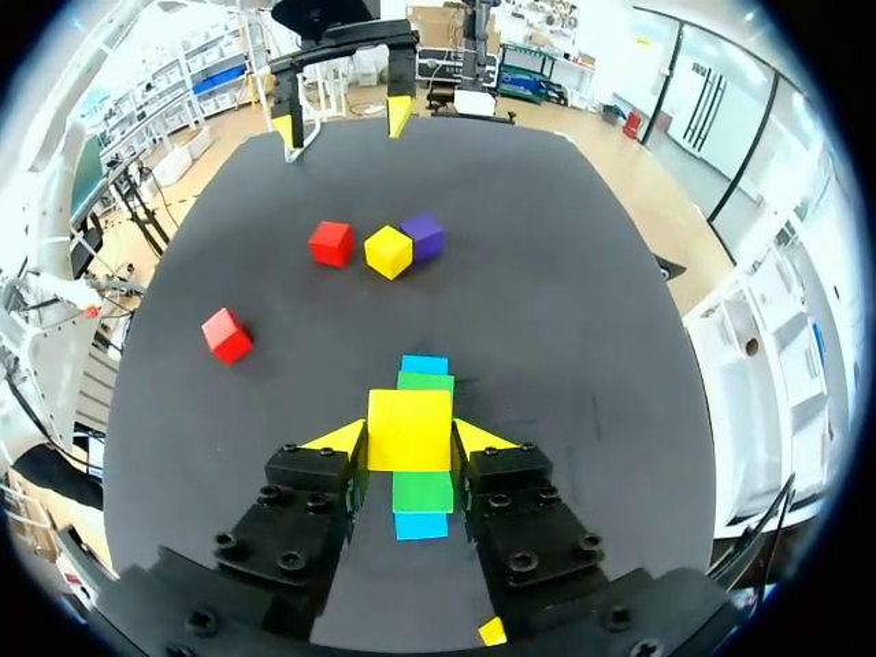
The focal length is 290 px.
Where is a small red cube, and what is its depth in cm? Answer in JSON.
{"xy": [229, 342], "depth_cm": 19.6}
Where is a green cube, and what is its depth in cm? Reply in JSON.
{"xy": [418, 492], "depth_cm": 12.3}
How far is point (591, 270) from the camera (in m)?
0.276
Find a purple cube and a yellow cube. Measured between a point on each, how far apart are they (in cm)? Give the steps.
Purple cube: at (427, 233), depth ~ 24.9 cm
Yellow cube: at (388, 247), depth ~ 23.8 cm
Difference across the image ~ 3.7 cm
Depth difference = 24.9 - 23.8 = 1.1 cm
Straight-line distance = sqrt(difference across the image**2 + depth difference**2) = sqrt(3.7**2 + 1.1**2) = 3.9 cm
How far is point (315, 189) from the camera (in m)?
0.328
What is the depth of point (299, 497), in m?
0.063
